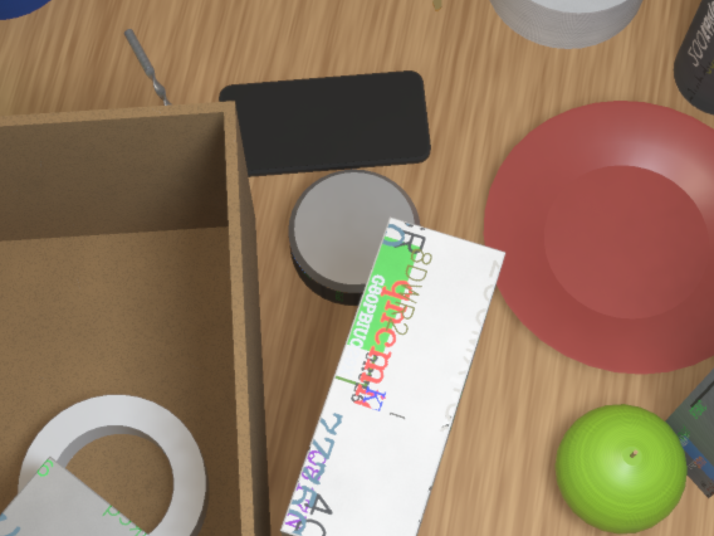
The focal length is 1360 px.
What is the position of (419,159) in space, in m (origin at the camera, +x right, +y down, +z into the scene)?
(0.042, -0.073, 0.917)

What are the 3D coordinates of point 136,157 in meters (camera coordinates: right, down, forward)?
(-0.129, -0.064, 0.795)

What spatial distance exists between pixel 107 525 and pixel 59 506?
0.028 metres

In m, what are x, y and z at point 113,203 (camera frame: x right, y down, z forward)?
(-0.153, -0.041, 0.854)

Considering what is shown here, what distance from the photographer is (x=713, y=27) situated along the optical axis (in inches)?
33.61

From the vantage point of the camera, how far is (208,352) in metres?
0.874

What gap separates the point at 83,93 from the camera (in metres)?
0.941

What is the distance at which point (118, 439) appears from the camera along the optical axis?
85.4 cm

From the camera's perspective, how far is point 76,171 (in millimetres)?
806

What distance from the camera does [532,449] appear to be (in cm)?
85.6

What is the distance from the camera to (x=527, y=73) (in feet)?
3.107

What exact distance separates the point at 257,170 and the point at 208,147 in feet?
0.412

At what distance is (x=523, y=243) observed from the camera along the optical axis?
893 mm

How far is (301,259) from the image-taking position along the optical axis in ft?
2.834
